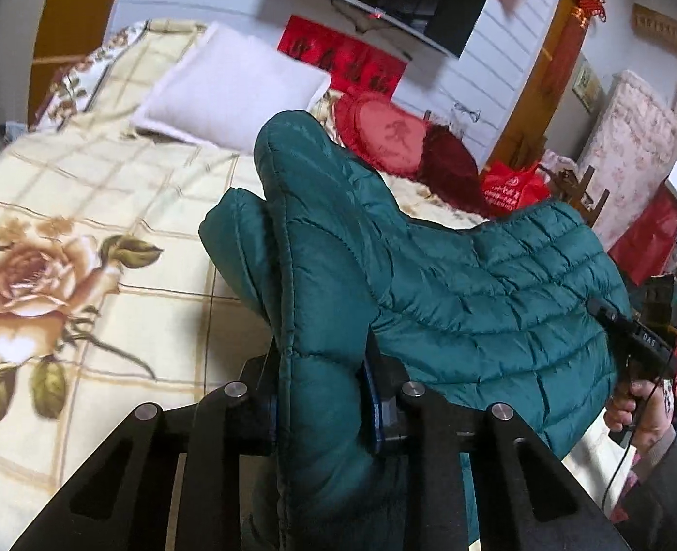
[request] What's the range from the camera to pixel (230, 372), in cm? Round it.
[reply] 22 cm from the camera.
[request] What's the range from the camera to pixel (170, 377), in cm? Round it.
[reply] 19 cm from the camera.
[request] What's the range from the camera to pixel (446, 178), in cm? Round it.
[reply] 112 cm from the camera.
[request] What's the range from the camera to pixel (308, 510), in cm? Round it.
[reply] 7 cm from the camera.
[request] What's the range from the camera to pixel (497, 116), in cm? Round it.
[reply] 115 cm from the camera.
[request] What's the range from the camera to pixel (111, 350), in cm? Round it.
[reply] 18 cm from the camera.
